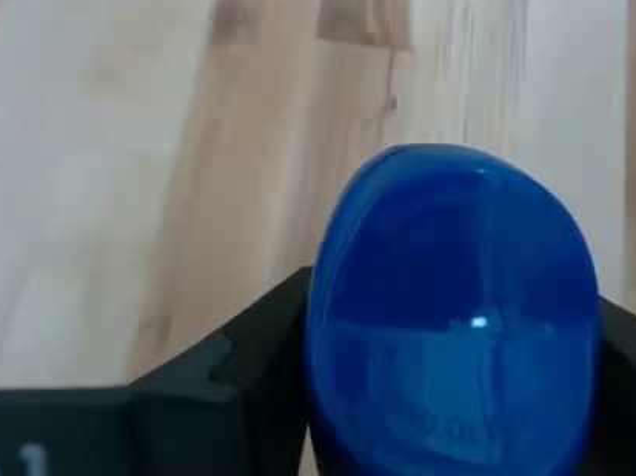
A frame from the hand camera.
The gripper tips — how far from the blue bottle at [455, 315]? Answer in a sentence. Right now, the blue bottle at [455, 315] is 3.8 cm from the gripper tips.
